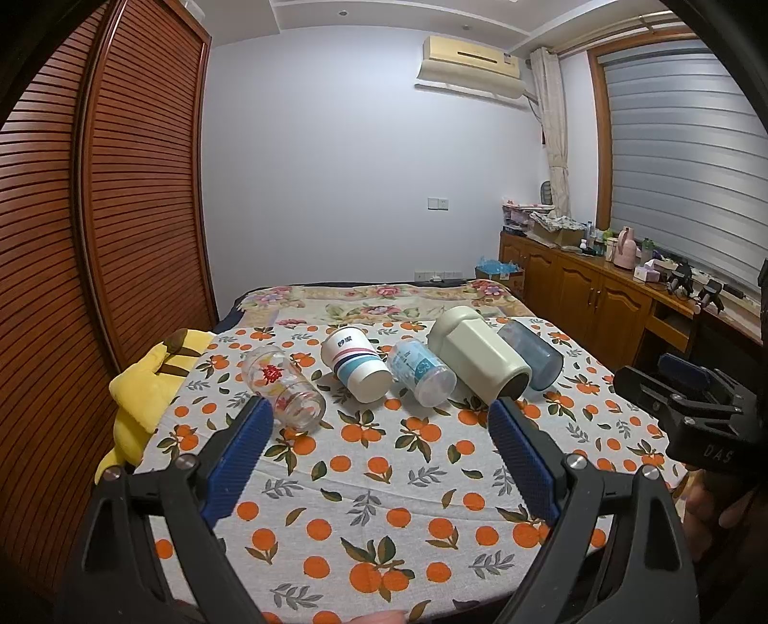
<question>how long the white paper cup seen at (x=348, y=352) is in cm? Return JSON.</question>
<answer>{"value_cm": 10.3}</answer>
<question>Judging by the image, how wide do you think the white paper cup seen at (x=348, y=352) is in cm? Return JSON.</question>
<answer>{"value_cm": 5.8}</answer>
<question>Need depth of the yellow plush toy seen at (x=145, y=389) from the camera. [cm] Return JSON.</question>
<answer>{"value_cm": 42.5}</answer>
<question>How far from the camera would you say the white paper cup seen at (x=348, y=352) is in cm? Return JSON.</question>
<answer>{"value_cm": 35.7}</answer>
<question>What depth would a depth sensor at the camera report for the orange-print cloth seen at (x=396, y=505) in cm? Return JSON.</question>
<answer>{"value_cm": 22.3}</answer>
